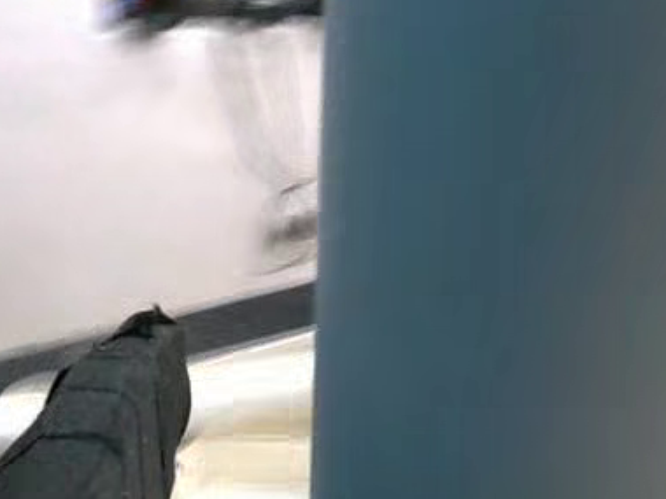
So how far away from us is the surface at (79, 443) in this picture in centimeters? 6.8
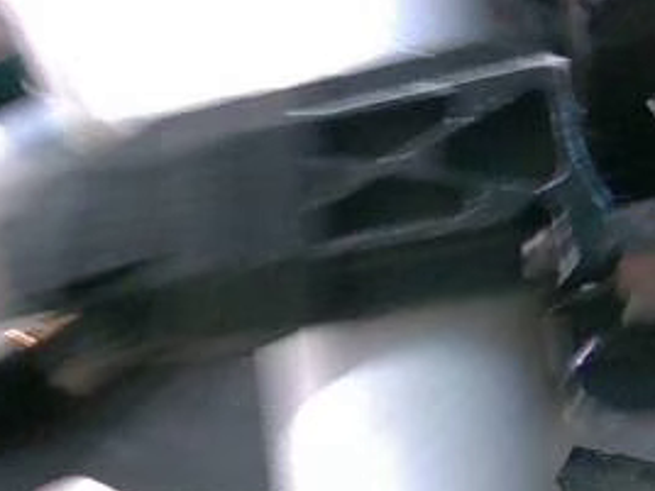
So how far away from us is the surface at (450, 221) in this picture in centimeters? 9.4
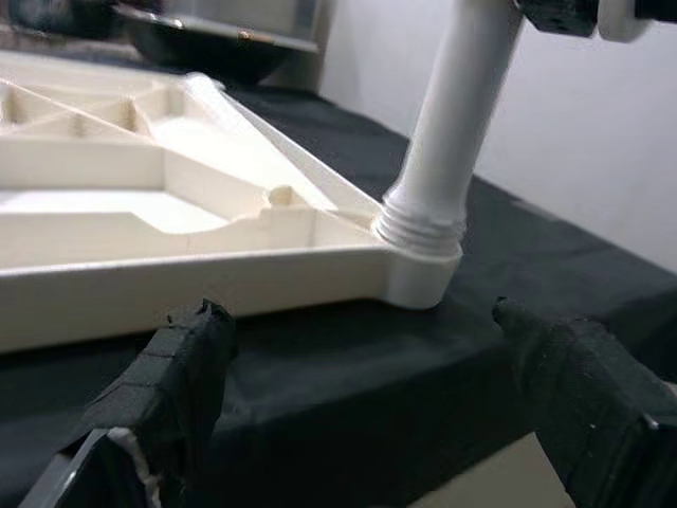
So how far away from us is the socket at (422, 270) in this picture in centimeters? 25.8
